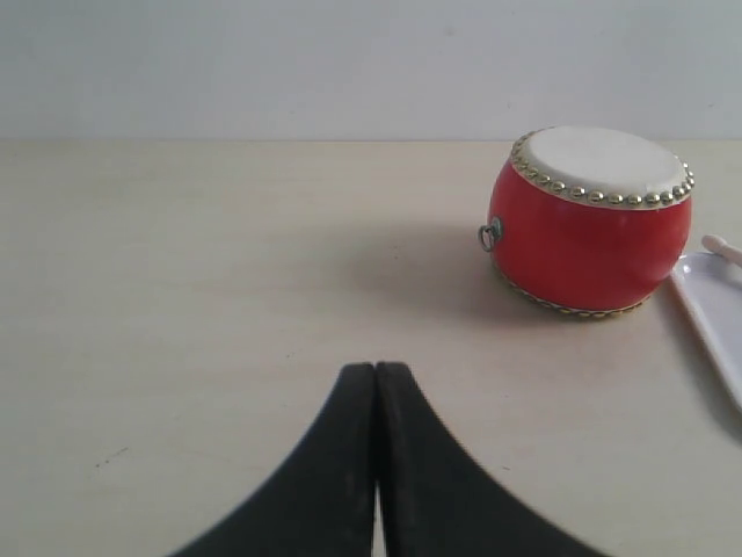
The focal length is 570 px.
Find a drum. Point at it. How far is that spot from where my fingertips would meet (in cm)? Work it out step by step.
Where the fingertips would meet: at (376, 404), depth: about 12.0 cm
Drum: at (591, 222), depth: about 34.9 cm
Forward = object depth - fingertip depth = 34.9 - 12.0 = 22.9 cm
Right of the fingertips: about 13.4 cm
Down from the fingertips: about -5.0 cm
Distance = sqrt(forward^2 + right^2 + down^2) = sqrt(22.9^2 + 13.4^2 + (-5.0)^2) = 27.0 cm
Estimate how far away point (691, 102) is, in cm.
68.5
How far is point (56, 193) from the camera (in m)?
0.530
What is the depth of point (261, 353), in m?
0.363
